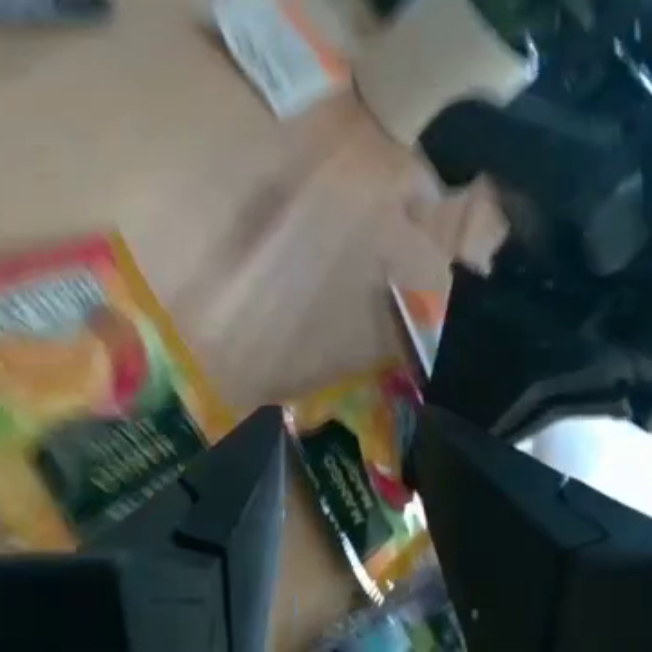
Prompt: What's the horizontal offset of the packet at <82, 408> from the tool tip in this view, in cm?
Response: 6.9 left

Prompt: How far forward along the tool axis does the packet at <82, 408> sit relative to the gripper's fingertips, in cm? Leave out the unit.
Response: 3.9

